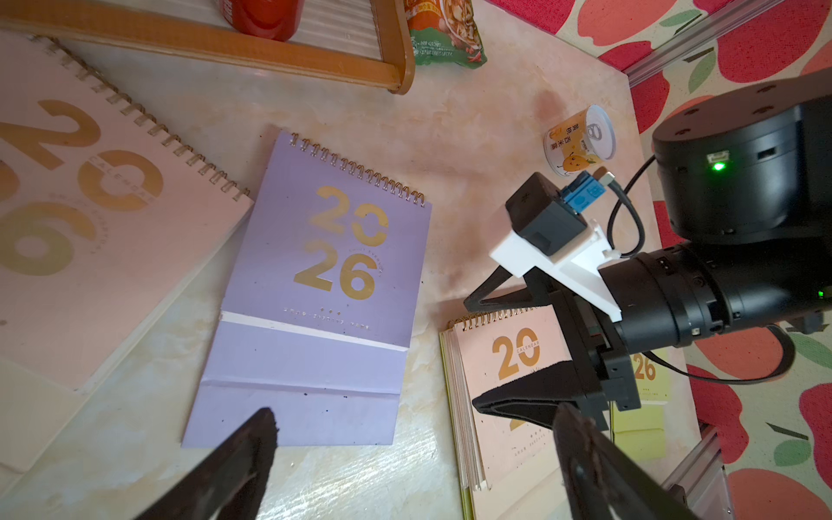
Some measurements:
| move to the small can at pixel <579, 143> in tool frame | Right 0.228 m, then up 0.036 m, then forward 0.351 m. |
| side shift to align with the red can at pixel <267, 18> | Left 0.106 m. |
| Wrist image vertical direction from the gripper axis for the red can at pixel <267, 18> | Up. |
